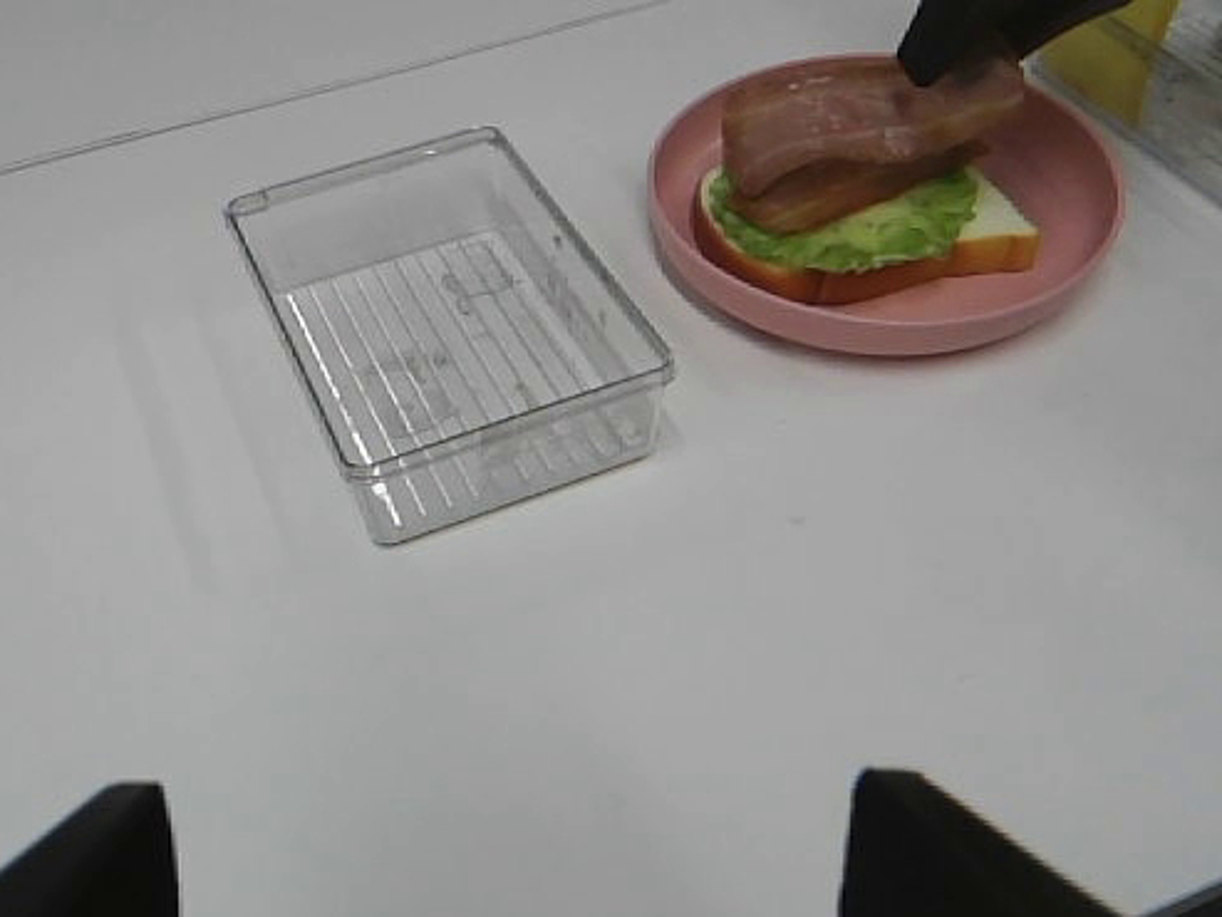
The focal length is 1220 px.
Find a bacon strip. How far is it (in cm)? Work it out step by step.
Position in the image: (851, 110)
Edges: (724, 142), (1021, 74)
Apparent size = sqrt((1021 - 724)^2 + (142 - 74)^2) = 305 px
Actual size: about 13.0 cm
Distance = focal length * actual size / apparent size = 1220 * 13.0 / 305 = 52.0 cm
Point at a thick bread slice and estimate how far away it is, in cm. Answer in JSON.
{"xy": [1000, 241], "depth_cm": 53.7}
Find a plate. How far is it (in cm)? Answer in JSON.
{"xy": [1049, 162], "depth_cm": 57.6}
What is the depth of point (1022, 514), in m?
0.465
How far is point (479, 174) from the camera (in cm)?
57.7
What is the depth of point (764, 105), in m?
0.538
